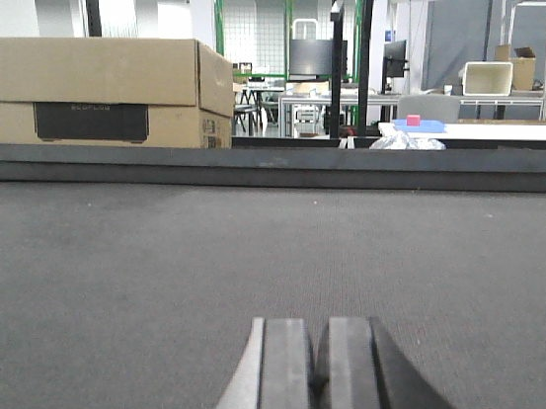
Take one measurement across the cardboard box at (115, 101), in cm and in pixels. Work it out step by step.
Real span ≈ 21.1 cm
Endpoints: (115, 145), (117, 39)
Apparent span = √((117 − 115)² + (145 − 39)²) = 106 px
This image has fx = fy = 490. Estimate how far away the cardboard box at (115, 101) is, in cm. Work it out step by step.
Distance from the camera = focal length × real span / apparent span = 490 × 21.1 / 106 = 97.5 cm
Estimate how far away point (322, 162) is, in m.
0.981
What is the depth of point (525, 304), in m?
0.506
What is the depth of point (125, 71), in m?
0.992
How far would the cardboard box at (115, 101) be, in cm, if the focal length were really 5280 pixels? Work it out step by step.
Distance from the camera = focal length × real span / apparent span = 5280 × 21.1 / 106 = 1051.0 cm
